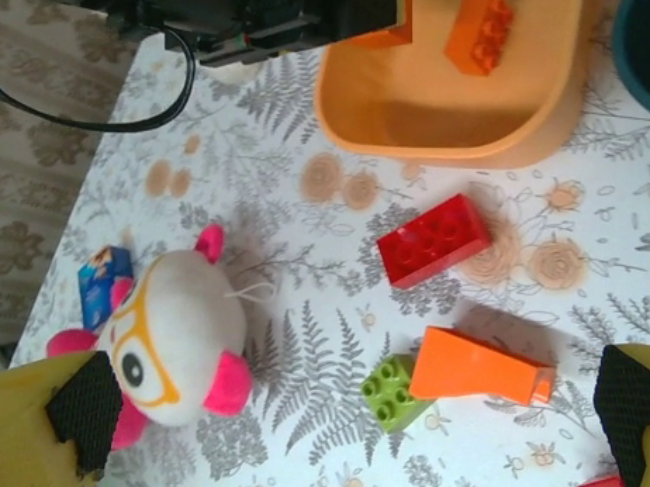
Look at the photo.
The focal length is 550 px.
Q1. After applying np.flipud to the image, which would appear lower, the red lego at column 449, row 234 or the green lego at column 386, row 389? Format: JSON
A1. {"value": "the red lego"}

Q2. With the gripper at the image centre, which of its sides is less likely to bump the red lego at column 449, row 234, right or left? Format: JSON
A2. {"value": "left"}

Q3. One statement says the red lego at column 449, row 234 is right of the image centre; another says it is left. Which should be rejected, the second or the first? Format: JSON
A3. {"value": "the second"}

